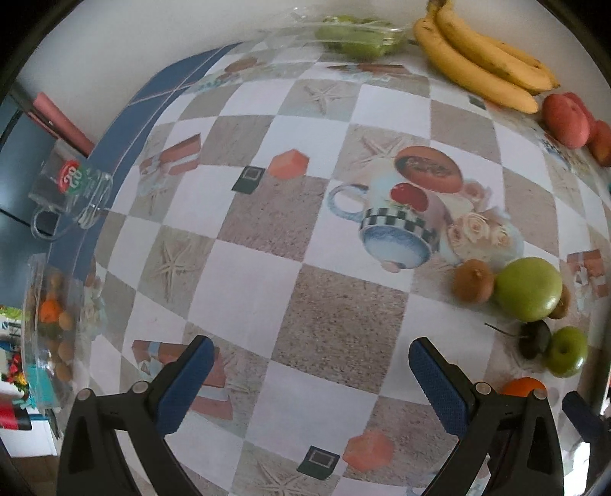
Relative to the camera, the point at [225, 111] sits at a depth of 190 mm.
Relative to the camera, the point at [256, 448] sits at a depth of 116 mm.
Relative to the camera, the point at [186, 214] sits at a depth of 169 mm.
